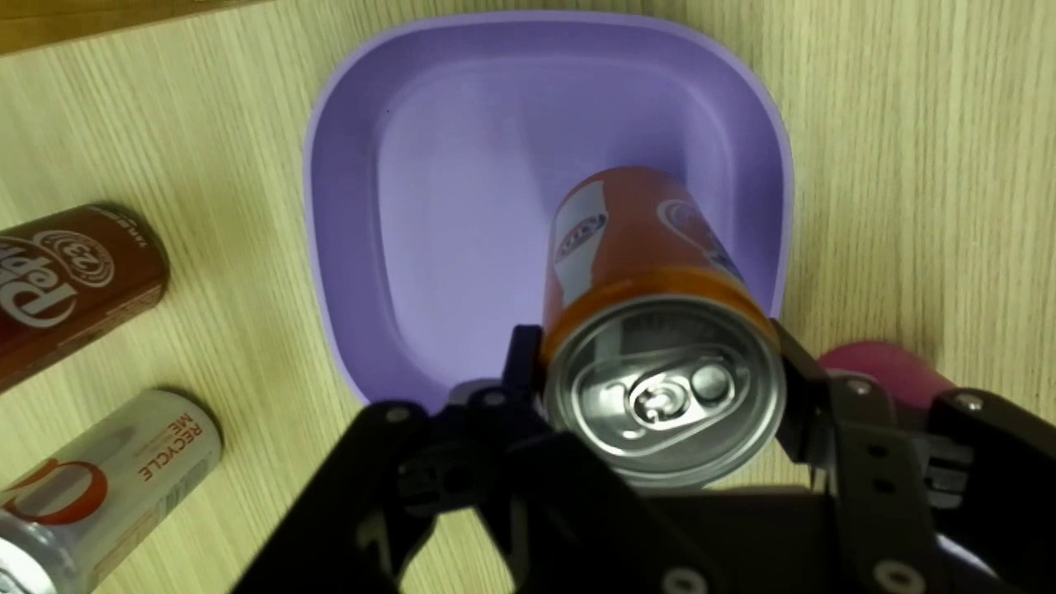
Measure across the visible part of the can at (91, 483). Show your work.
Physical span: about 5.5 cm
Edge pixels: (65, 446), (135, 546)
Span in the image = sqrt((135 - 65)^2 + (546 - 446)^2) = 122 px
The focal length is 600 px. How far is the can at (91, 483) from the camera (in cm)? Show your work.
Depth = focal length * physical span / span in the image = 600 * 5.5 / 122 = 27.0 cm
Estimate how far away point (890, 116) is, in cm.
22.4
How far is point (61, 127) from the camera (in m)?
0.276
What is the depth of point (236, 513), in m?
0.354
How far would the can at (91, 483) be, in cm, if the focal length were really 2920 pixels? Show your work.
Depth = focal length * physical span / span in the image = 2920 * 5.5 / 122 = 131.6 cm
